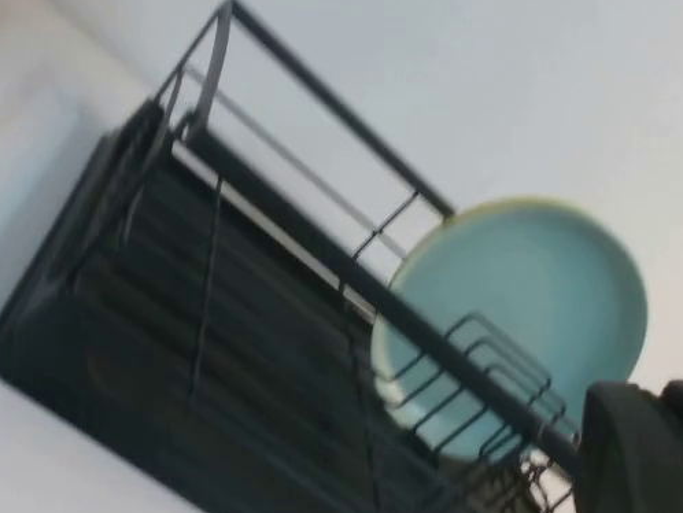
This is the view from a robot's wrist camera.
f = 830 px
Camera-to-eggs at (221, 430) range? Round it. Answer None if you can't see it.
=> None
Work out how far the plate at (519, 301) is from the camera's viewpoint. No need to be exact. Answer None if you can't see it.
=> About 577 mm.
